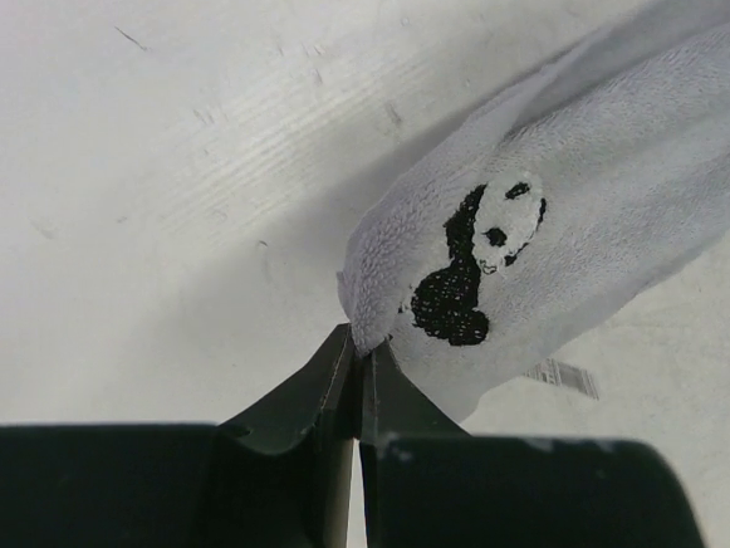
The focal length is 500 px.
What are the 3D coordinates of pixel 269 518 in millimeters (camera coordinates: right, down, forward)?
(-10, 25, 49)

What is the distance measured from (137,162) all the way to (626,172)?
233mm

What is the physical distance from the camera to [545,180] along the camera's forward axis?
19.4cm

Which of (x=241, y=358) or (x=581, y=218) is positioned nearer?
(x=581, y=218)

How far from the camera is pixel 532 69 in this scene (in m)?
0.26

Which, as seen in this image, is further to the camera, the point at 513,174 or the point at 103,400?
the point at 103,400

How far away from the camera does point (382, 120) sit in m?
0.26

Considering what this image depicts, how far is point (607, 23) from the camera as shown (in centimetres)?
25.0

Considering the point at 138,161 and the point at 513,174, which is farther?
the point at 138,161

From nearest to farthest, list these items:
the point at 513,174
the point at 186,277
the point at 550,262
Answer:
the point at 513,174 → the point at 550,262 → the point at 186,277

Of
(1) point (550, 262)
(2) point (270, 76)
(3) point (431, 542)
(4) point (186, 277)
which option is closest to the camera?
(3) point (431, 542)

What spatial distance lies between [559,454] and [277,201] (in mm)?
246

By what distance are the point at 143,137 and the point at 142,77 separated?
2.9cm

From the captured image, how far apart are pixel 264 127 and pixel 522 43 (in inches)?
5.46

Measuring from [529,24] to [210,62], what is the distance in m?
0.16

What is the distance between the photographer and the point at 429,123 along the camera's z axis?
0.848 feet

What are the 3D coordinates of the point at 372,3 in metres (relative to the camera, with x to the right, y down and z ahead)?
(0.004, -0.133, 0.243)

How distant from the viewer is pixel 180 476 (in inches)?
1.22

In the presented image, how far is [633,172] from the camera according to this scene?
20.7 centimetres

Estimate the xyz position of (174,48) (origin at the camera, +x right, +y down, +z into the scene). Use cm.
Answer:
(-9.3, -11.0, 24.4)

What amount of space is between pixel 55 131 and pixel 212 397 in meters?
0.16

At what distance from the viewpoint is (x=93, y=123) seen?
0.822ft

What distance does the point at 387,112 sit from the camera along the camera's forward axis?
256 millimetres
